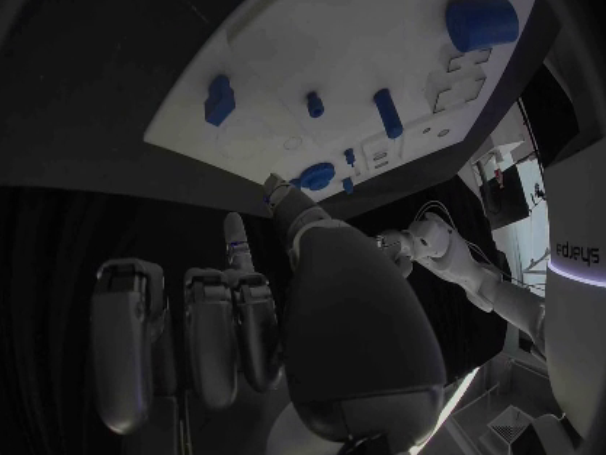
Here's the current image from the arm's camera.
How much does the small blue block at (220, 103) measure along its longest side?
It's 0.03 m long.
